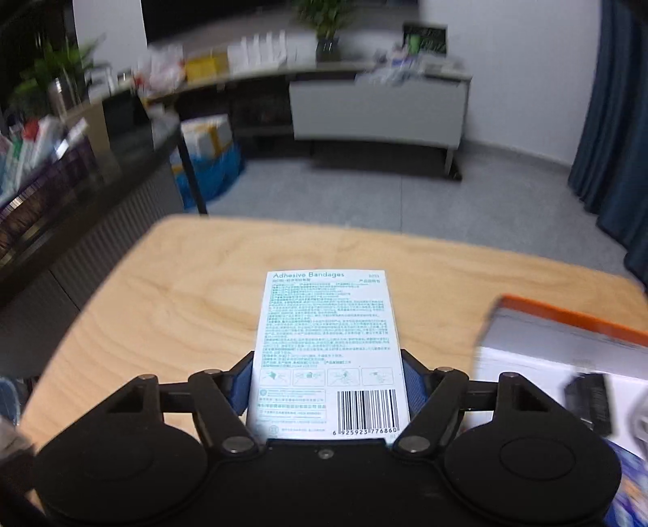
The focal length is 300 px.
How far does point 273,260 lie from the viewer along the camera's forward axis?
0.256m

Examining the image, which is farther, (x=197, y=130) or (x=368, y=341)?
(x=197, y=130)

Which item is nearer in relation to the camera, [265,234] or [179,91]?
[265,234]

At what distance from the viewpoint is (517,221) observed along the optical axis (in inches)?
36.70

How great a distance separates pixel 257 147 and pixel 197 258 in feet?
4.435

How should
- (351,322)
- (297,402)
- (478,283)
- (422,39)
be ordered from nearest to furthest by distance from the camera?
(297,402), (351,322), (478,283), (422,39)

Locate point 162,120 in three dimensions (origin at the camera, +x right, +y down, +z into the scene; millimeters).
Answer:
(-359, -360, 514)

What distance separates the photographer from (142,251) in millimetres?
281

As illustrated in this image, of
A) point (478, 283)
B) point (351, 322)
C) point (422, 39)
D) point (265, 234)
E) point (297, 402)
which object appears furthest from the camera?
point (422, 39)

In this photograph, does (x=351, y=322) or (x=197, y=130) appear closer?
(x=351, y=322)

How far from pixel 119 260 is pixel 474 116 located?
1.548 meters

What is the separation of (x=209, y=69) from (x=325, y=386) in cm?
149.6

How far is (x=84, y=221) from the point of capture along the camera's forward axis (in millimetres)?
258

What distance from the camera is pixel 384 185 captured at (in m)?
1.095

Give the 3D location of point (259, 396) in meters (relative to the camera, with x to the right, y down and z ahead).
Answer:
(-0.027, 0.044, 0.115)

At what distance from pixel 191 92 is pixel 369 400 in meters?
1.406

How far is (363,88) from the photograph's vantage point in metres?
0.843

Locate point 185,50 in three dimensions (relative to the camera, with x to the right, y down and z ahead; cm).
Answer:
(-76.1, -126.9, 111.7)

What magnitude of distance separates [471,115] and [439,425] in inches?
62.65

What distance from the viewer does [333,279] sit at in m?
0.158

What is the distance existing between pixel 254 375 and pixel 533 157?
5.716 ft

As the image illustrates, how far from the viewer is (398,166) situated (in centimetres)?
120.9

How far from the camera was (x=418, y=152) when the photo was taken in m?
1.305
